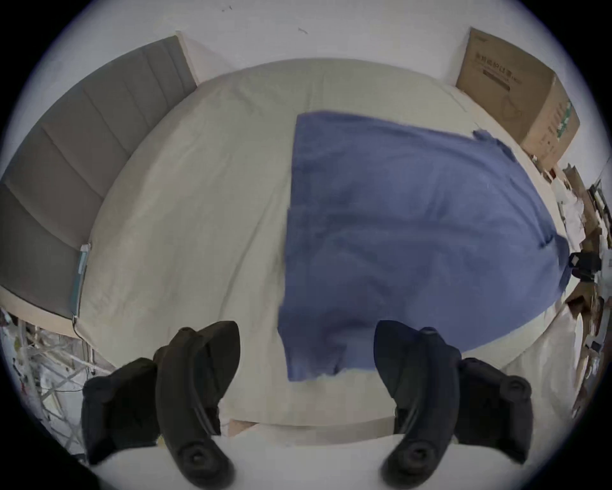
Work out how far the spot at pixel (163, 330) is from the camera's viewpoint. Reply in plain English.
Depth: 148 mm.
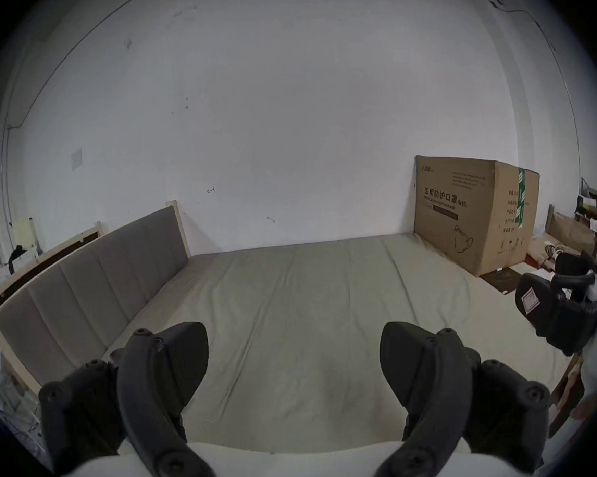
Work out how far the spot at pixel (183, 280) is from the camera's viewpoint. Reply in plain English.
Depth: 858 mm.
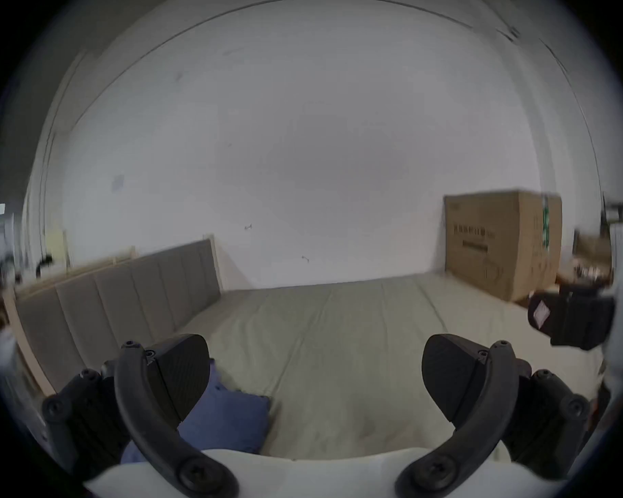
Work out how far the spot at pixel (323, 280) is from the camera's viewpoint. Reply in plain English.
Depth: 1162 mm.
